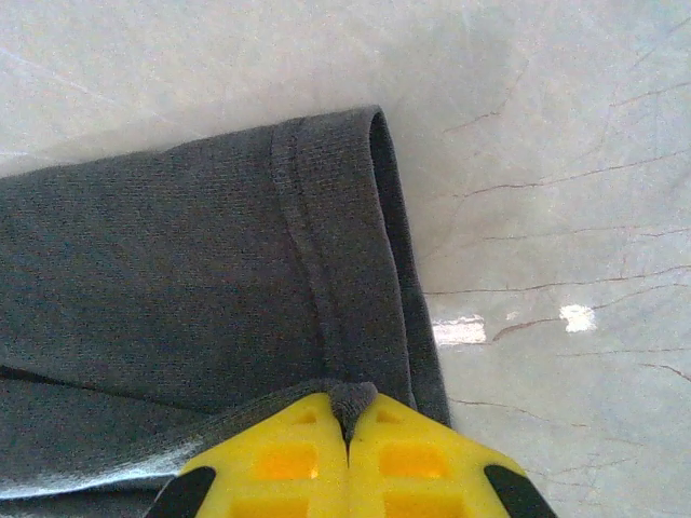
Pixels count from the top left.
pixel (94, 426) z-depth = 4.8 in.
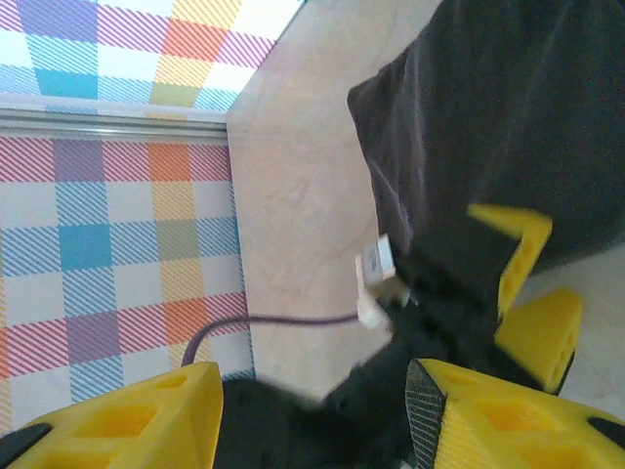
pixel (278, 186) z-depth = 25.2 in.
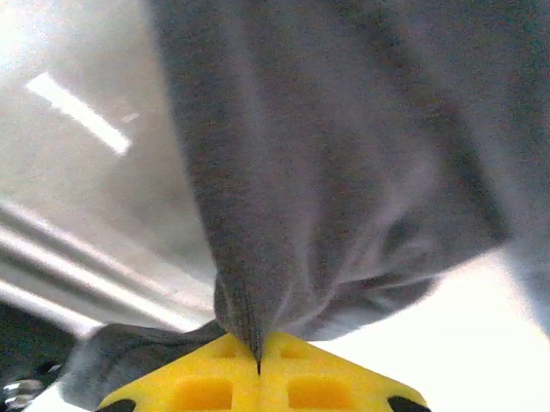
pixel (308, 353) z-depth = 3.1 in.
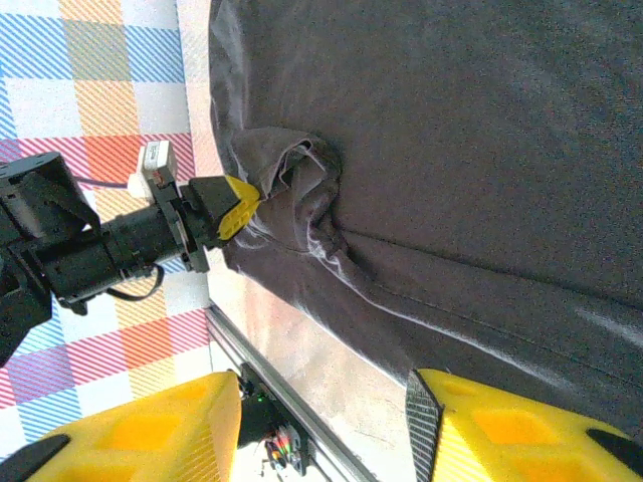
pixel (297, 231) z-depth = 14.5 in.
